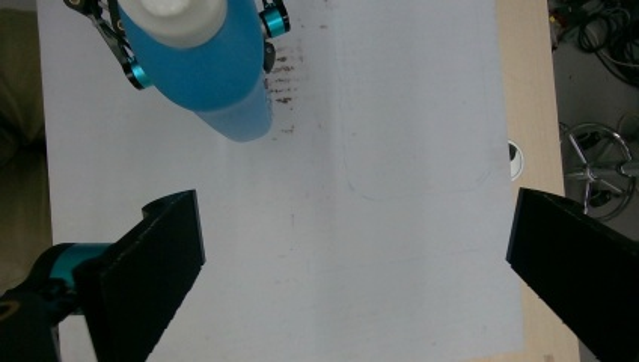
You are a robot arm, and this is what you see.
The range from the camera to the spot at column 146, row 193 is 33 centimeters.
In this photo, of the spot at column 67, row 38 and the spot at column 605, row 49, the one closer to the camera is the spot at column 67, row 38.
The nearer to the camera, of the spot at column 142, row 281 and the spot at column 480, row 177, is the spot at column 142, row 281.
